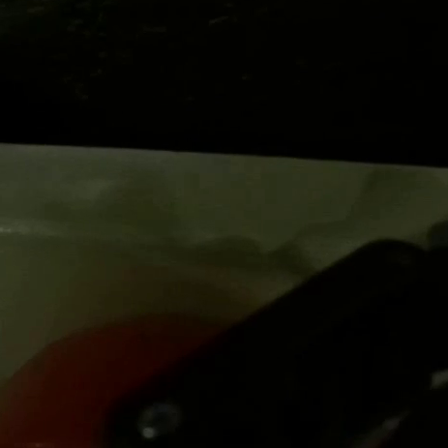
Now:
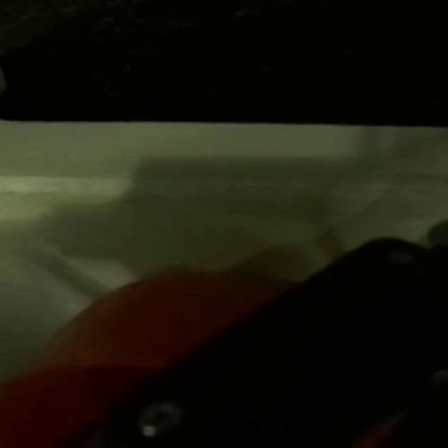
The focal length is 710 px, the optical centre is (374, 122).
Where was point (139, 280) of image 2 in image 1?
[99, 319]
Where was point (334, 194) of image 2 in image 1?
[300, 247]
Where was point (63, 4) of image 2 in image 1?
[28, 4]
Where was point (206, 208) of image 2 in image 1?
[165, 256]
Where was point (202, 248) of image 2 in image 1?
[163, 293]
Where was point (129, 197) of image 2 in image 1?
[83, 242]
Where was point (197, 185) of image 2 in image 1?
[156, 232]
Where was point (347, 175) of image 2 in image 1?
[316, 225]
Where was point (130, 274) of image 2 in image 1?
[89, 314]
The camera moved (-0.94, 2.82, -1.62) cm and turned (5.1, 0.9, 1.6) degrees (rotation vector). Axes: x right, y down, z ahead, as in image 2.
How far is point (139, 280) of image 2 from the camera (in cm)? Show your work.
Match in image 1: (99, 319)
Lens distortion: small
Without the rotation = (99, 319) rotated by (-5.1, -0.9, -1.6) degrees = (84, 399)
Shift in y = 399 - 280 = 119 px
Pixels from centre = 399 - 122 = 277 px
Depth = (focal length * move down - pixels from centre * move ahead) / shift = (710 * 2.82 - 277 * (-1.62)) / 119 = (2002.2 - (-448.74)) / 119 = 2450.94 / 119 = 20.6 cm
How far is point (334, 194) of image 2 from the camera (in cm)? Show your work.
Match in image 1: (300, 247)
Lens distortion: small
Without the rotation = (300, 247) rotated by (-5.1, -0.9, -1.6) degrees = (292, 316)
Shift in y = 316 - 194 = 122 px
Pixels from centre = 316 - 122 = 194 px
Depth = (focal length * move down - pixels from centre * move ahead) / shift = (710 * 2.82 - 194 * (-1.62)) / 122 = (2002.2 - (-314.28)) / 122 = 2316.48 / 122 = 19.0 cm
